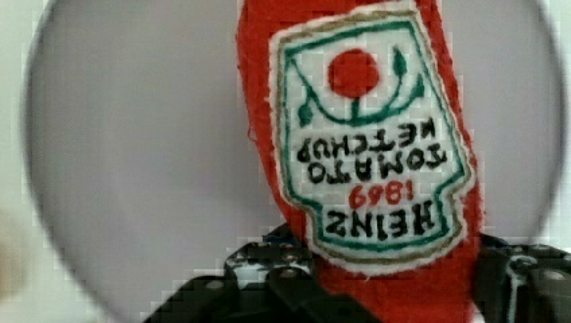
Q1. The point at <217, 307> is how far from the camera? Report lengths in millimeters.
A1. About 94 millimetres

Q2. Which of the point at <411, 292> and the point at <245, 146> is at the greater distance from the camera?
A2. The point at <245, 146>

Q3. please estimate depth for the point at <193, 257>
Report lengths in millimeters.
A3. About 199 millimetres

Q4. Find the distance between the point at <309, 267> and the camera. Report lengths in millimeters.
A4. About 116 millimetres

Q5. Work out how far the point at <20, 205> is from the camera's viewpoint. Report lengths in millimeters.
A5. About 197 millimetres

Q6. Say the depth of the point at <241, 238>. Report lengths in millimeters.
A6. About 198 millimetres

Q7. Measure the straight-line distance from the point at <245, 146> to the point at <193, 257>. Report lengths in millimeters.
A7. About 59 millimetres

